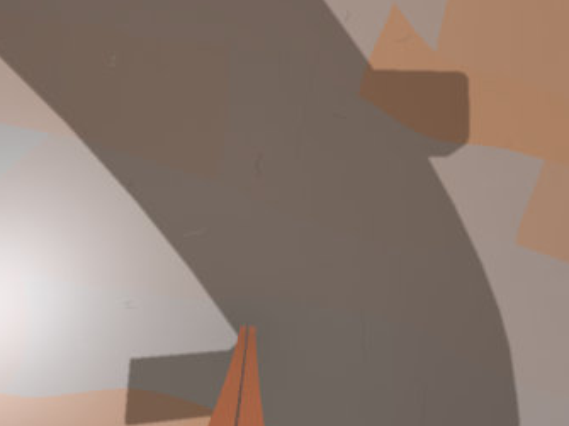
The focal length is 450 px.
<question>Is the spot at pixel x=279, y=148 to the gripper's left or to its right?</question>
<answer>The spot at pixel x=279, y=148 lies to the gripper's right.</answer>
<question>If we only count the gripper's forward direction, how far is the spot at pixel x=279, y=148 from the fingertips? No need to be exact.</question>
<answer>For the fingertips to be even with the spot at pixel x=279, y=148, the arm must advance 3cm.</answer>
